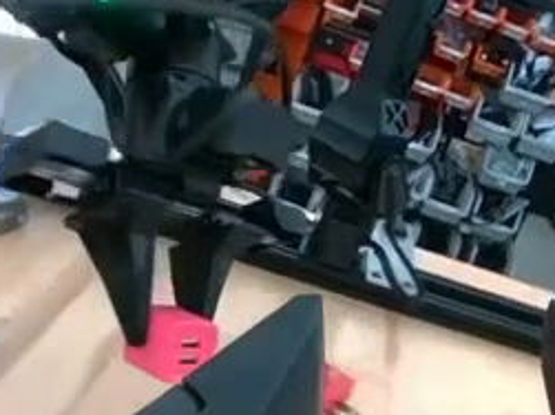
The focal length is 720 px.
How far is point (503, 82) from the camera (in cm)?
218.9
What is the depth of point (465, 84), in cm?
228.1
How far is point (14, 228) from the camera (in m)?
0.571
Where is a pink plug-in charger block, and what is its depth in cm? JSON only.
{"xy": [184, 336], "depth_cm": 38.2}
